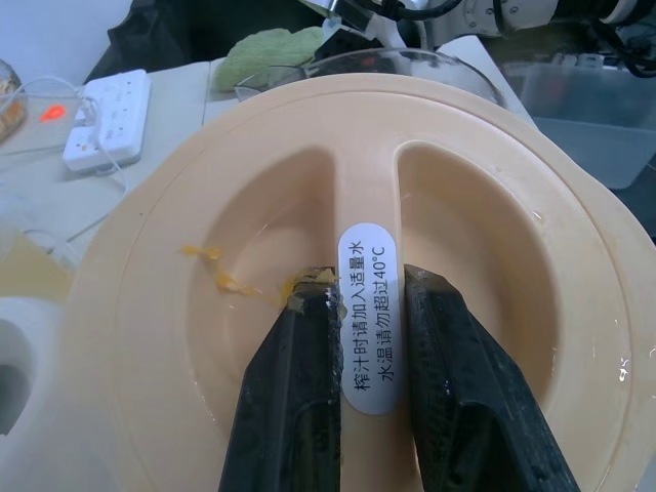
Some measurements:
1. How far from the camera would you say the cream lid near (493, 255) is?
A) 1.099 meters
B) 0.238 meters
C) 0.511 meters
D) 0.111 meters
D
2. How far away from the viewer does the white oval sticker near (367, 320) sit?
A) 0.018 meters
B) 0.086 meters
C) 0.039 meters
B
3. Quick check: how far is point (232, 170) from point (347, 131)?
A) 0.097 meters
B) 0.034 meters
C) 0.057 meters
B
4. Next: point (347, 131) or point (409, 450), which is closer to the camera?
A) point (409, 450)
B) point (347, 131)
A
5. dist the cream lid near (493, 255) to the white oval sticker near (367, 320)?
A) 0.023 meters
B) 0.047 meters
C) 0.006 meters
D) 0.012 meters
B
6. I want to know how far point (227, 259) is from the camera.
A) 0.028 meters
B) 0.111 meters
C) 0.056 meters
B
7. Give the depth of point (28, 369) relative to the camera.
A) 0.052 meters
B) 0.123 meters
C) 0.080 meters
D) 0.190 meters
D
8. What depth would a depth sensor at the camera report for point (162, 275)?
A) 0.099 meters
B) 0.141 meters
A
